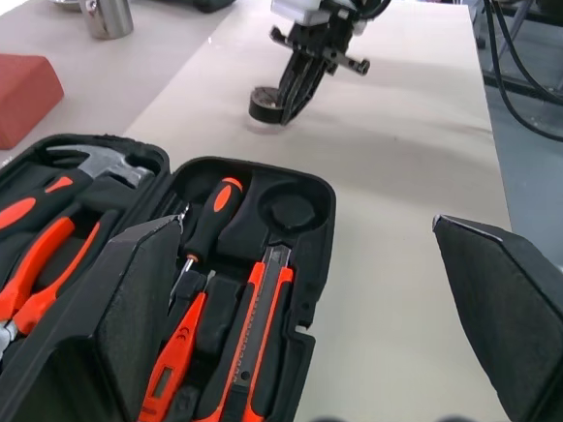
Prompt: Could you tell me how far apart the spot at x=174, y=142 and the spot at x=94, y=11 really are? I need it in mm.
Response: Around 314mm.

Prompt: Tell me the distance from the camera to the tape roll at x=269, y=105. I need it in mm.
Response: Around 401mm.

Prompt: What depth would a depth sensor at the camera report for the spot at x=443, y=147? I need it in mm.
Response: Around 395mm.

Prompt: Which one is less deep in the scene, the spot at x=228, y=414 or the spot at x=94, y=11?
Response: The spot at x=228, y=414.

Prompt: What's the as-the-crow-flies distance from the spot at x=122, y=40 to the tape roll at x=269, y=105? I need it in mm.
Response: Around 334mm.

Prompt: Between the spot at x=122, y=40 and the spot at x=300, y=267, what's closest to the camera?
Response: The spot at x=300, y=267.

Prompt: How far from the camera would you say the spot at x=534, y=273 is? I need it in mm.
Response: Around 68mm.

